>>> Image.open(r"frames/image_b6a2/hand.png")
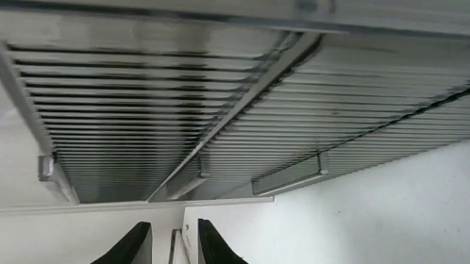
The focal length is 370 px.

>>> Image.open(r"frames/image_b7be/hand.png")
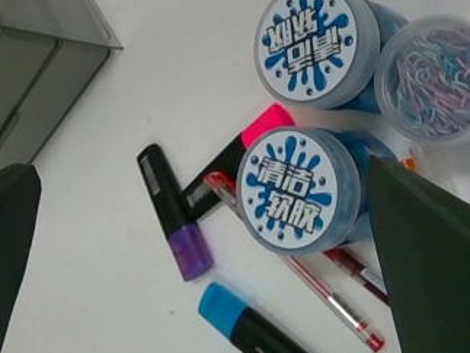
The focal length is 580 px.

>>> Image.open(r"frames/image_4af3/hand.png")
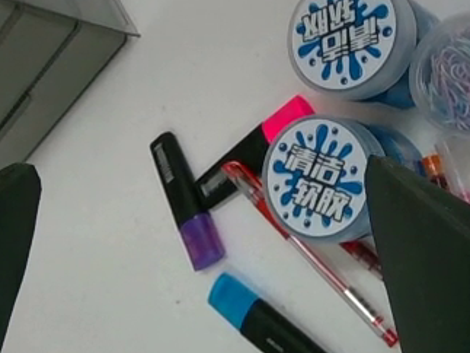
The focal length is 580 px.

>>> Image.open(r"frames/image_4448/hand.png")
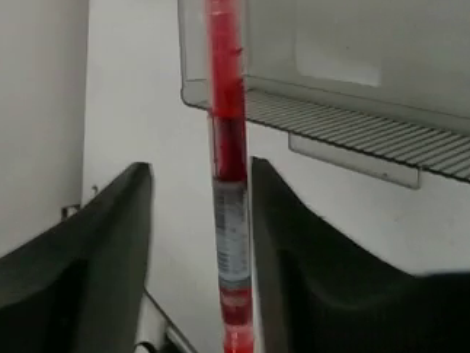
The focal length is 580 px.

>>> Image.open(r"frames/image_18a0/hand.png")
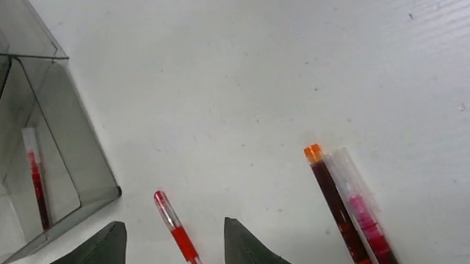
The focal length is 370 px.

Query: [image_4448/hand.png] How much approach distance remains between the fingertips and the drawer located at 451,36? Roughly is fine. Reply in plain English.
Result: The approach depth from the fingertips to the drawer located at 451,36 is about 9cm.
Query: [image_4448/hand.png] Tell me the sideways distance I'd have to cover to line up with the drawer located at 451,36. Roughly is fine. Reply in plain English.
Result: Measured left/right from the fingertips, the drawer located at 451,36 sits 10cm right.
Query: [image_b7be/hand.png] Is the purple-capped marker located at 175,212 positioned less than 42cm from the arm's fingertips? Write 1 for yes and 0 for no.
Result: 1
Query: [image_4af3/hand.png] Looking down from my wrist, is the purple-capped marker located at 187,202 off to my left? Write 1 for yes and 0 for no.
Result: 1
